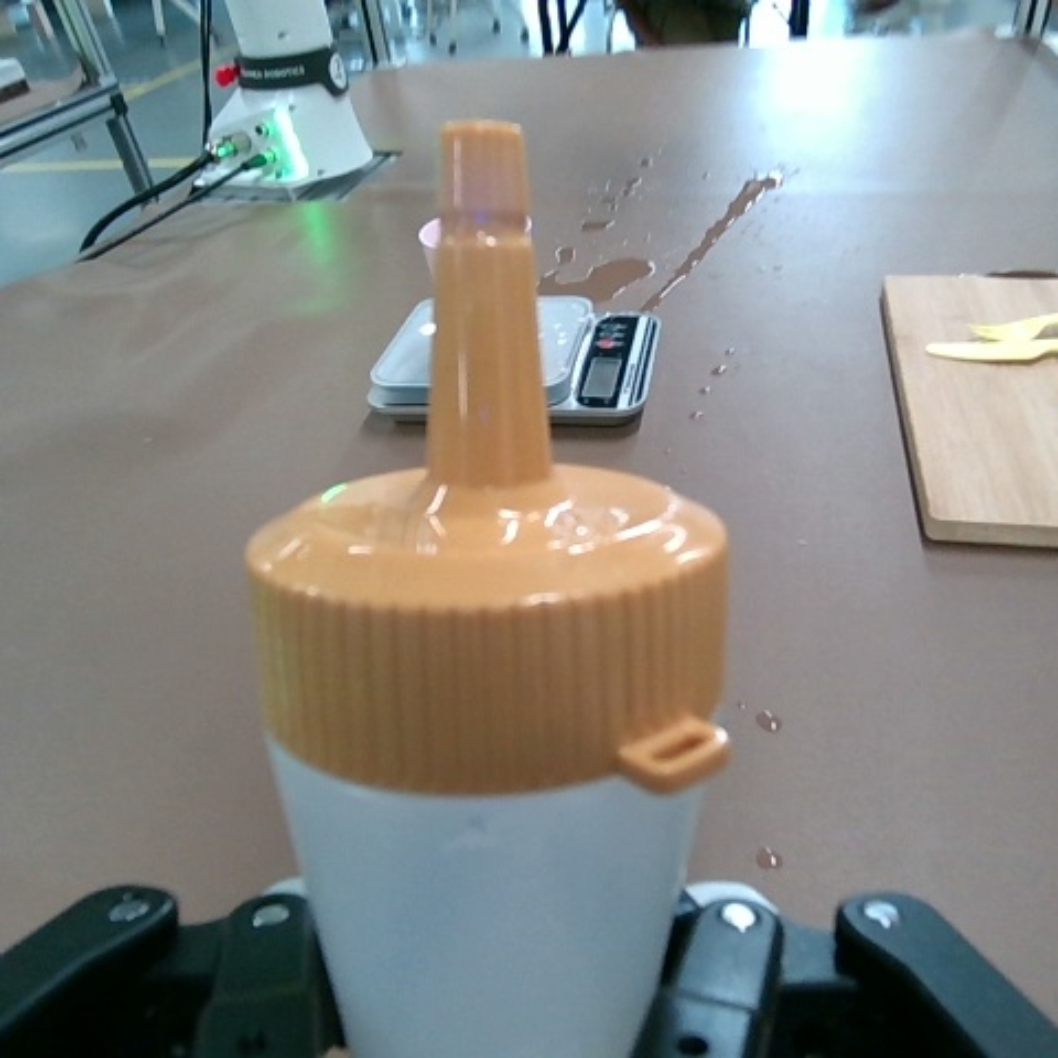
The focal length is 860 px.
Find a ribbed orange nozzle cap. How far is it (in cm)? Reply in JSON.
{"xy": [490, 618], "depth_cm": 7.1}
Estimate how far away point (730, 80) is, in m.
1.36
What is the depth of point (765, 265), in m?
0.79
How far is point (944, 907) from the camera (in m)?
0.33
